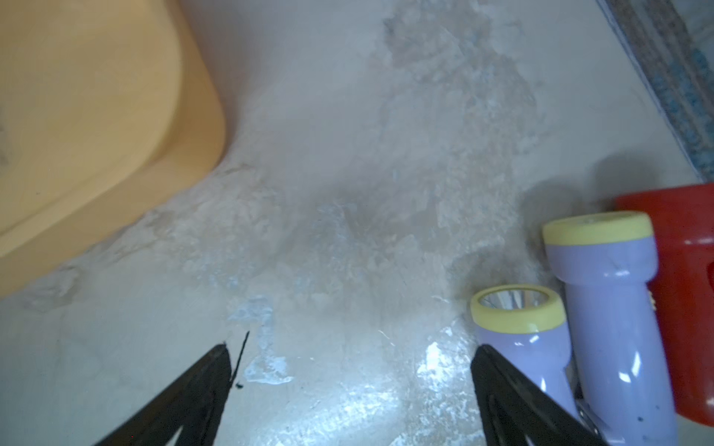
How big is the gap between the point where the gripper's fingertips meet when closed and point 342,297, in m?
0.080

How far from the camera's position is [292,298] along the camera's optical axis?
0.176 meters

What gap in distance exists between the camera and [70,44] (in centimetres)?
19.5

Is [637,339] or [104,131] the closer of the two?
[637,339]

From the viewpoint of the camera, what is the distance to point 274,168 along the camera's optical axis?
18.4 cm

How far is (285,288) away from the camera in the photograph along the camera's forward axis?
0.177 metres

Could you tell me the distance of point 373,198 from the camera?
0.585 ft

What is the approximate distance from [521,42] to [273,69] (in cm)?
18.3

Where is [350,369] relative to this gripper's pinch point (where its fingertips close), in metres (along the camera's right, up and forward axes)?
(-0.002, -0.044, 0.076)

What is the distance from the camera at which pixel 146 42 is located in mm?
192

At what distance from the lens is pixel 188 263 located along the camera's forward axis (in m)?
0.182

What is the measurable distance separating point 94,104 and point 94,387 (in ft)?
0.637

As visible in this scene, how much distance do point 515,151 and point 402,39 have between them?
4.39 inches

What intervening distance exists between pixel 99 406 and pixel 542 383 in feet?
0.939

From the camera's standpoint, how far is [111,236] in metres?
0.186

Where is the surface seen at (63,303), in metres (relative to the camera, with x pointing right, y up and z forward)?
(-0.214, -0.057, 0.184)

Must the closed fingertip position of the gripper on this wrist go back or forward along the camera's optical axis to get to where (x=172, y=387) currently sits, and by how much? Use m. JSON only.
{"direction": "back", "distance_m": 0.022}

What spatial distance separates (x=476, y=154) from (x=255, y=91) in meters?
0.167

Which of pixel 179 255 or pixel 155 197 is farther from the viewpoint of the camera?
pixel 179 255

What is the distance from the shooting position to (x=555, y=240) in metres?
0.147

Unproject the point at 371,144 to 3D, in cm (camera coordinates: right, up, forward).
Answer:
(1.3, 5.2, 18.1)

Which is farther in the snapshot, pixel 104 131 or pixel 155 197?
pixel 104 131

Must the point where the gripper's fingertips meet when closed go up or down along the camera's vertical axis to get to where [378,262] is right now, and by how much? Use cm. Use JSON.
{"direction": "up", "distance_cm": 2.4}

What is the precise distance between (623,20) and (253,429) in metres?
0.377

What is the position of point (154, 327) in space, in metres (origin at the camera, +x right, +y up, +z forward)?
(-0.142, -0.072, 0.180)
